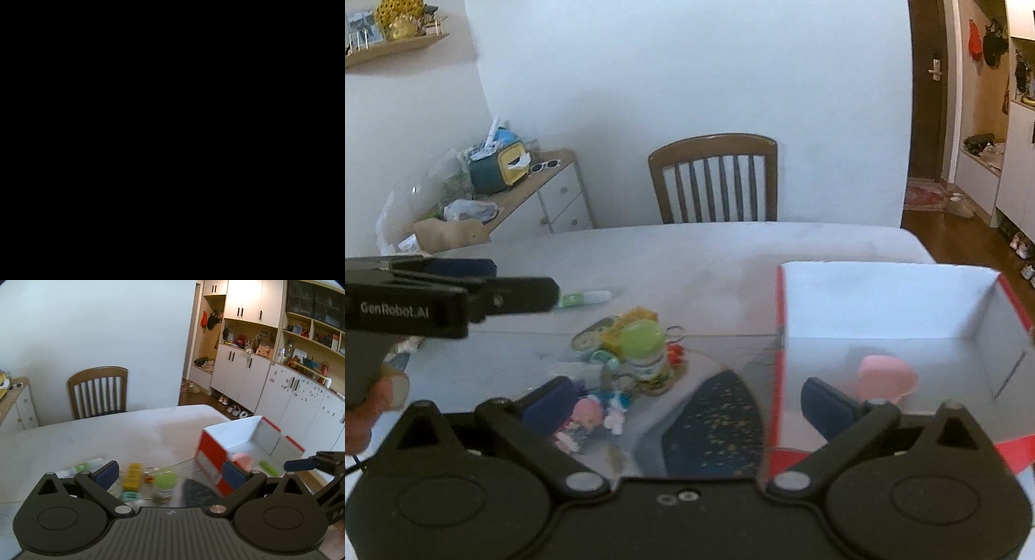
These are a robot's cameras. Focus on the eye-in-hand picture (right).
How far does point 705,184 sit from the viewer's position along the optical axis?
1281 millimetres

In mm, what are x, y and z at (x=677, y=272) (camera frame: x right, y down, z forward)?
(-20, -11, 564)

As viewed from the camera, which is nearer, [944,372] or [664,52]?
[944,372]

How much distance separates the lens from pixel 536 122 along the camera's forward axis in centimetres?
121.6

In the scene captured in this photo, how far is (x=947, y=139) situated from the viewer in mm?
2199

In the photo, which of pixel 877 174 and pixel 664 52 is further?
pixel 877 174

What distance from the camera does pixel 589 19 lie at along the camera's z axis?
957mm

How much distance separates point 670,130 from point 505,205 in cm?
62.8

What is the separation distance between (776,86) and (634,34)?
0.524 m

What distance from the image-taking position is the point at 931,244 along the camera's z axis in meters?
1.807

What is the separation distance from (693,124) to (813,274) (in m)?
0.989

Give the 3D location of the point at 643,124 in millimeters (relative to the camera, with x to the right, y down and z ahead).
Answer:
(-168, -570, 1193)

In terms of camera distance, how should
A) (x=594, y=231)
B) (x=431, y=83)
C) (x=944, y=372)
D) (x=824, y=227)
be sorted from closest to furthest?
(x=944, y=372), (x=824, y=227), (x=594, y=231), (x=431, y=83)

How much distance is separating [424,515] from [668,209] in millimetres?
1275

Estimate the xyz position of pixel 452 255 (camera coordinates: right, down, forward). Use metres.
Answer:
(-0.637, -0.072, 0.785)

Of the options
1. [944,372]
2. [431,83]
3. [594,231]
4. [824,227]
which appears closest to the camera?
[944,372]

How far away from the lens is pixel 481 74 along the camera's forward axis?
1.085m

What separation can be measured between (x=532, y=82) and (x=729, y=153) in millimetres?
821

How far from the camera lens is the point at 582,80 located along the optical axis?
3.632 ft

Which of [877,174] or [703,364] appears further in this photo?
[877,174]

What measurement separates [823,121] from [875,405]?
1244 mm

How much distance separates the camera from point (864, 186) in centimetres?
120.3

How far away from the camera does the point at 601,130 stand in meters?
1.222
